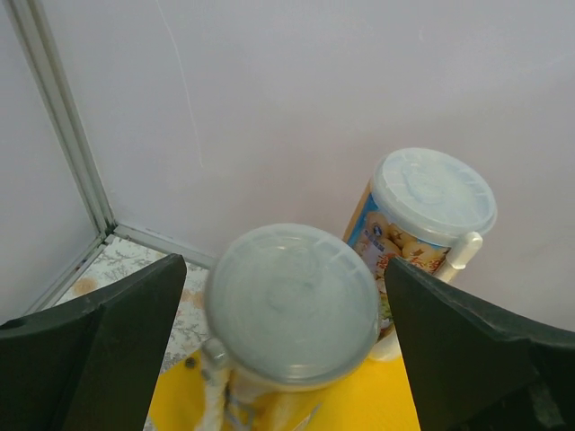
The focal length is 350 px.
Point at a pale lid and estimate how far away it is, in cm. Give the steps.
Position in the image: (292, 296)
Endpoints: (205, 304), (378, 304)
Span in the image = 378 - 205 = 173 px
Physical span: about 6.3 cm
Distance = focal length * physical span / span in the image = 350 * 6.3 / 173 = 12.7 cm
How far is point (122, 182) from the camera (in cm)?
65.0
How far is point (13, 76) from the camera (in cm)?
46.7
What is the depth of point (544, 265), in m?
0.485
